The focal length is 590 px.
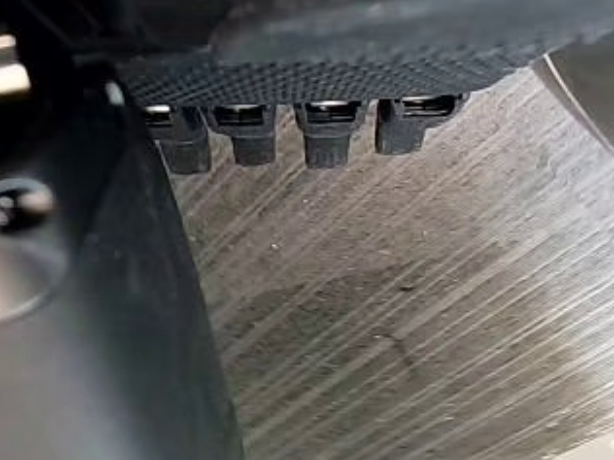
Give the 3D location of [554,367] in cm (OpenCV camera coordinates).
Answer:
(29.0, 16.3, 69.5)

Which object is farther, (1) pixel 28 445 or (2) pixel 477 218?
(2) pixel 477 218

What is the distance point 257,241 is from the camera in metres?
0.68

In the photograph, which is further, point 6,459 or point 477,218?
point 477,218

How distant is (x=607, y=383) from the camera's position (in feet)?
2.28

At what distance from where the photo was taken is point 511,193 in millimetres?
625

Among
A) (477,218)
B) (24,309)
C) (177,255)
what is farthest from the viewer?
(477,218)

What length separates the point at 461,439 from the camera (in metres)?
0.75

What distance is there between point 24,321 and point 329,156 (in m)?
0.10

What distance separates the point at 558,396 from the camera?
2.324 feet

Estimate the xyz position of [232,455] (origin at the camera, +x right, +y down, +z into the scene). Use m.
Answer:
(-0.011, 0.032, 0.082)

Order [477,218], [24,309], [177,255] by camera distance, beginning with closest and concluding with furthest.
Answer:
[24,309]
[177,255]
[477,218]

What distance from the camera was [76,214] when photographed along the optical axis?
51mm

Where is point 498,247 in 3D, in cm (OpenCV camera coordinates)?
(20.8, 1.9, 64.9)

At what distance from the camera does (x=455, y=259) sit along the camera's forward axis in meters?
0.66

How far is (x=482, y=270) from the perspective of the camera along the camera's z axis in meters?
0.66

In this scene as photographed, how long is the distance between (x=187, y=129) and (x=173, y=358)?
64 millimetres

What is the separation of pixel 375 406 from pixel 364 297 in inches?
6.22

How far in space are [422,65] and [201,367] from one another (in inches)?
1.97

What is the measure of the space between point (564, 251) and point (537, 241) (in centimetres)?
3.1

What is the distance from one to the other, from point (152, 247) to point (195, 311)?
0.01 m

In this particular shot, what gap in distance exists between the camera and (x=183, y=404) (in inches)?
2.62
